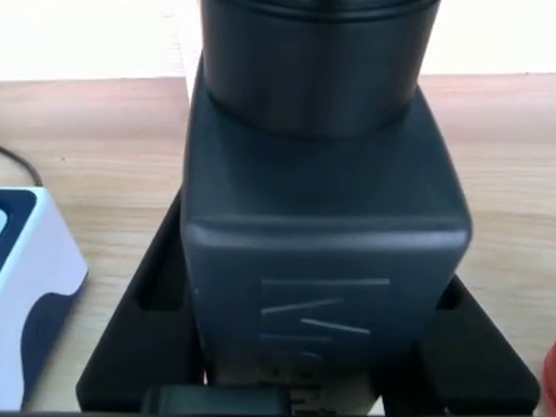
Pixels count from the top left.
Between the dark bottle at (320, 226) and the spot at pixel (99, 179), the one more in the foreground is the dark bottle at (320, 226).
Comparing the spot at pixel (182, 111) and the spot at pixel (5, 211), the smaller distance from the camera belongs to the spot at pixel (5, 211).
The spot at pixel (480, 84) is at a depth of 0.404 metres.
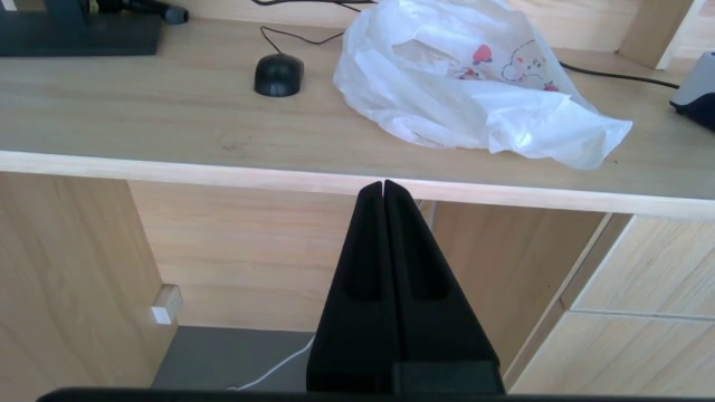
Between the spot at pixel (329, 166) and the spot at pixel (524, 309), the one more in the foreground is the spot at pixel (329, 166).
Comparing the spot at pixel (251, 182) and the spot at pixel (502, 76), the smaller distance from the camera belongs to the spot at pixel (251, 182).
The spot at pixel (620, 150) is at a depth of 0.346 metres.
